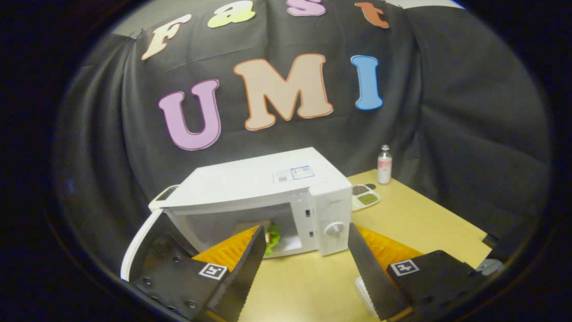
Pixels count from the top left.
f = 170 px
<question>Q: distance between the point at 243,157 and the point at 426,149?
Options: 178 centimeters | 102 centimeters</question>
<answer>102 centimeters</answer>
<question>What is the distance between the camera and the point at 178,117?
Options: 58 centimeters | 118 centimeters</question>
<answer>58 centimeters</answer>
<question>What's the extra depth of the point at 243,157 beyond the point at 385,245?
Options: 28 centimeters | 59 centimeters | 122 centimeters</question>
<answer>59 centimeters</answer>
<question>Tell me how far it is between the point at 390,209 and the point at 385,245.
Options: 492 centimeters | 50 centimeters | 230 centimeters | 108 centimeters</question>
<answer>50 centimeters</answer>
